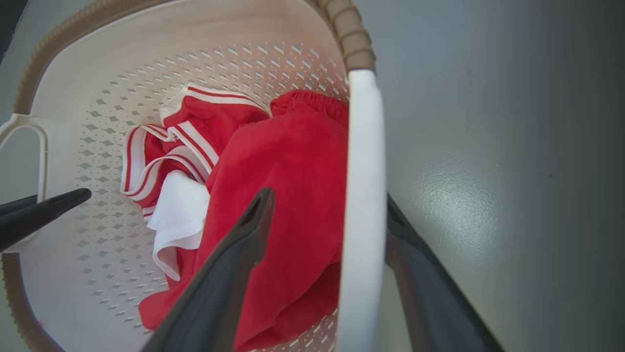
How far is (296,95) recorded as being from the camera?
0.624 feet

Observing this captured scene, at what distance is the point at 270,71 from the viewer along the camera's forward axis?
0.194 metres

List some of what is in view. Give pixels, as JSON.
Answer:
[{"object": "handle", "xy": [364, 195]}]

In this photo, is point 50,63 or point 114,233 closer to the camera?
point 50,63

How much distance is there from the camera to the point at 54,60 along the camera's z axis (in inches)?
6.20

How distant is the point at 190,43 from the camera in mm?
178

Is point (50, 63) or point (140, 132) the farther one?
point (140, 132)

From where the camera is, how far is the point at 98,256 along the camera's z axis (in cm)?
20.9

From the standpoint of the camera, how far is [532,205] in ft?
0.600

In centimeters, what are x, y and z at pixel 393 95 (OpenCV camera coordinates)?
(7.7, -7.5, 22.2)

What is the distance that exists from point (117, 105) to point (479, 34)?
331mm

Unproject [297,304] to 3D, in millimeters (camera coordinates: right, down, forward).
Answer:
(-10, 89, 164)

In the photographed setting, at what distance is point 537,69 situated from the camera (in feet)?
0.618

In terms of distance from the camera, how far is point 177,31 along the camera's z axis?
16.6cm

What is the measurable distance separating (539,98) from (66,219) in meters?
0.411

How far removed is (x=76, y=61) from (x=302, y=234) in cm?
20.8

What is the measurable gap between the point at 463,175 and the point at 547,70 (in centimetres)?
11.0
